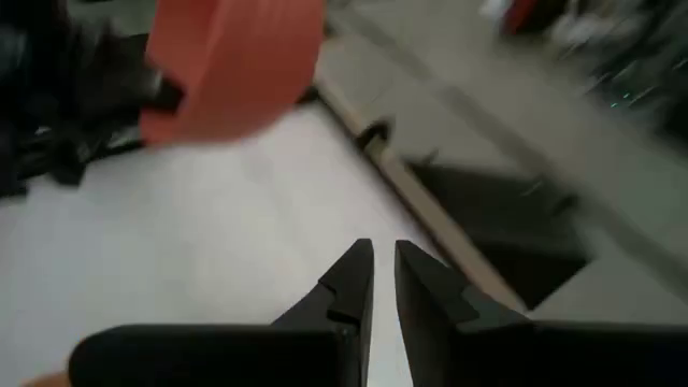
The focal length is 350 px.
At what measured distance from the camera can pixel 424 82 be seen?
2.11 meters

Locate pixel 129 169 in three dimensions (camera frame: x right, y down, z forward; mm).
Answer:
(-328, -40, 515)

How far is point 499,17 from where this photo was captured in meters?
2.82

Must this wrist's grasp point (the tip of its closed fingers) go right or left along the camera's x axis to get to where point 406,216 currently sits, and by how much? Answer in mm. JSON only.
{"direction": "right", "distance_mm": 72}

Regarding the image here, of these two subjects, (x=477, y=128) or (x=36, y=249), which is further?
(x=477, y=128)

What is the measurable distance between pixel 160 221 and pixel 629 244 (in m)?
1.68

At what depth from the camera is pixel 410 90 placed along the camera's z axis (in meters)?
2.03

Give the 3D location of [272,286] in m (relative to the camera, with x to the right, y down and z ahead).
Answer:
(-0.088, 0.105, 0.402)

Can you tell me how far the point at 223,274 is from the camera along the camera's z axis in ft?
1.34

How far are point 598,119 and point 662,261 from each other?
3.170 ft

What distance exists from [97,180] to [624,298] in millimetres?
1578

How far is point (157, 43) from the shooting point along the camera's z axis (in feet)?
0.80

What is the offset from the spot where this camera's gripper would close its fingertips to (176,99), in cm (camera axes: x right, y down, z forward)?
(-13.4, -8.8, 13.9)

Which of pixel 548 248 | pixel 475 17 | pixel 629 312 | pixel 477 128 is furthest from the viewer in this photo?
pixel 475 17

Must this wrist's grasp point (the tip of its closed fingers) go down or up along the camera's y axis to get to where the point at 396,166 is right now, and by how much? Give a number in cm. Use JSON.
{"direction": "up", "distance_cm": 6.4}

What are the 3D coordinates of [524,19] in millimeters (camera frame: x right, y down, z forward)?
(1338, -1344, 2614)

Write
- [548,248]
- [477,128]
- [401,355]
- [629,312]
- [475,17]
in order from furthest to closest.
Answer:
[475,17] → [477,128] → [629,312] → [548,248] → [401,355]

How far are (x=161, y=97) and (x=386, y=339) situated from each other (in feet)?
1.01

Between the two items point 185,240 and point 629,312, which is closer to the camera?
point 185,240

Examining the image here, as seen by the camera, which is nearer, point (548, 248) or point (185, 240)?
point (185, 240)

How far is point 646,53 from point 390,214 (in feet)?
8.46

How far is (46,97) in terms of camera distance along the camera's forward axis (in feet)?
0.73

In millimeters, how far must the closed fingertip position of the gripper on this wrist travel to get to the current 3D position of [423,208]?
382

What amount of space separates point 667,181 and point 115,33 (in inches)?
87.49

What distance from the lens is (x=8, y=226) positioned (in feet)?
1.42

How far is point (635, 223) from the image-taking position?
1472 mm

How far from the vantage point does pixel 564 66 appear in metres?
2.42
